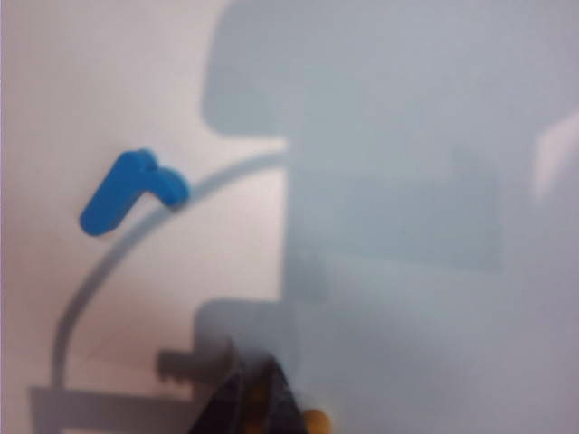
| measured distance the spot at (94, 234) to the spot at (488, 70) (cm) | 8.8 |
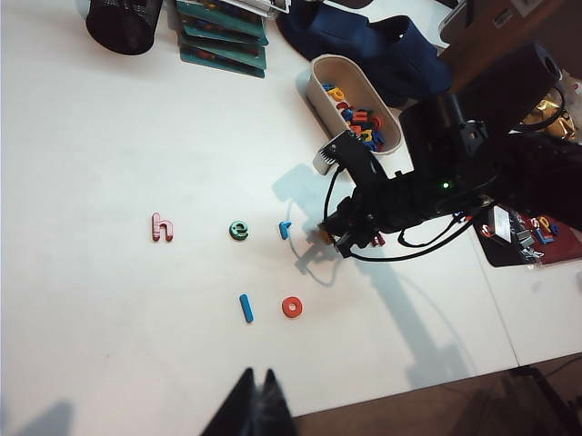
| measured distance the spot at (309, 204) to the spot at (9, 306) (cm) | 35.5 |
